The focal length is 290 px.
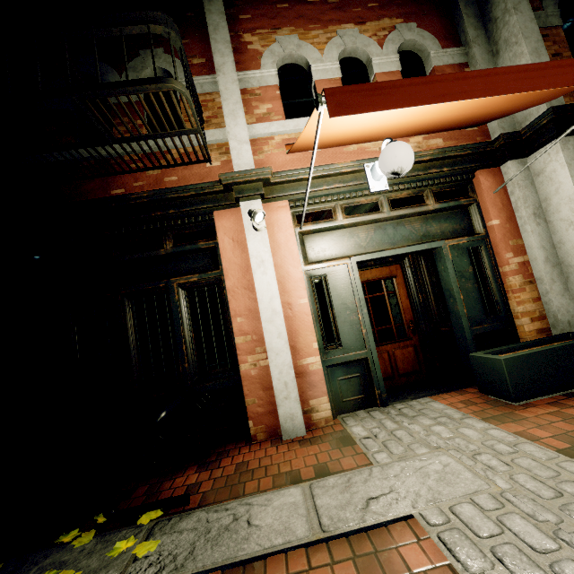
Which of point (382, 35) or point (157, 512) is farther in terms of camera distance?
point (382, 35)

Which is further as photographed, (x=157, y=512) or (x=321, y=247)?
(x=321, y=247)

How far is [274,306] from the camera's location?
3707mm

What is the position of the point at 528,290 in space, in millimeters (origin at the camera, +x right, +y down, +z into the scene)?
(3490, 45, 4145)

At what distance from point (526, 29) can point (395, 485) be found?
6038 millimetres

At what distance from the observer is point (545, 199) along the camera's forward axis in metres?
4.12

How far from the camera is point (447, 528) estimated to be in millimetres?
1672

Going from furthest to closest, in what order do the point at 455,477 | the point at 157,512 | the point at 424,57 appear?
the point at 424,57 > the point at 157,512 > the point at 455,477

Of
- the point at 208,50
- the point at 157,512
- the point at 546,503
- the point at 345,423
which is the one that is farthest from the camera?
the point at 208,50

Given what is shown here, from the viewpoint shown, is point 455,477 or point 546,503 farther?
point 455,477

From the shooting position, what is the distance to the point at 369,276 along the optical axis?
5.32 meters

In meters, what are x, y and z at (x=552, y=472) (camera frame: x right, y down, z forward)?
(1.82, 1.27, 1.97)

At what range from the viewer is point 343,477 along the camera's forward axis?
240 cm

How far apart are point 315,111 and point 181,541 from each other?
3.50m

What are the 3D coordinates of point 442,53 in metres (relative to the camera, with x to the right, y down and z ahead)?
(2.49, -3.74, 4.59)

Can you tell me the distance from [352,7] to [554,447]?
6346mm

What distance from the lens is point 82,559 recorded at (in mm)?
2029

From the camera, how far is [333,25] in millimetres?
4559

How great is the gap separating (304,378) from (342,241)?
204 cm

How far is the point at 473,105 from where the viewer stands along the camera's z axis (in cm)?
305

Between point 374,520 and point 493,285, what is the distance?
386 centimetres

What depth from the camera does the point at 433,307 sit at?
5.00 m

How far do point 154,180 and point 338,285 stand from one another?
2.98 meters
